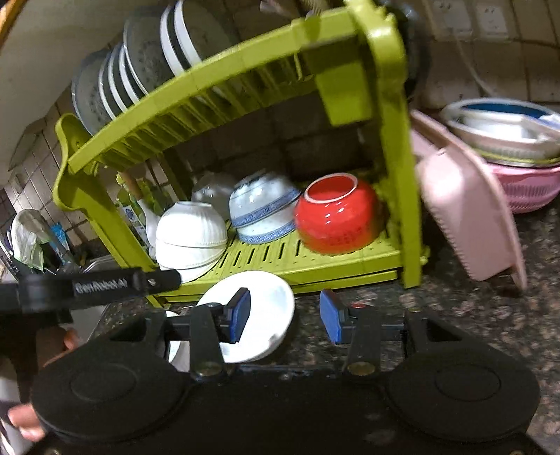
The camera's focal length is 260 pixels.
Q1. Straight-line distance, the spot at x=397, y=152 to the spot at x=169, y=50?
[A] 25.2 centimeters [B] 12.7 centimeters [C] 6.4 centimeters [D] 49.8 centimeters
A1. A

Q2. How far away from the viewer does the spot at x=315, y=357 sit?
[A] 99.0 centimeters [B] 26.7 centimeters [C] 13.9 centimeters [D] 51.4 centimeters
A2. B

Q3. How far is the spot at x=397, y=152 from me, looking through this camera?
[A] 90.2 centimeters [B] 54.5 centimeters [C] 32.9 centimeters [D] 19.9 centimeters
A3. D

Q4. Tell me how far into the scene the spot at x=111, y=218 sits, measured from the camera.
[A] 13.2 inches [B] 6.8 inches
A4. A

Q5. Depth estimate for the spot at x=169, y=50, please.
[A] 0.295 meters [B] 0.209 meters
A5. B

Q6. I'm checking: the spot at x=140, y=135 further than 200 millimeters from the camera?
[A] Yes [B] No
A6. A

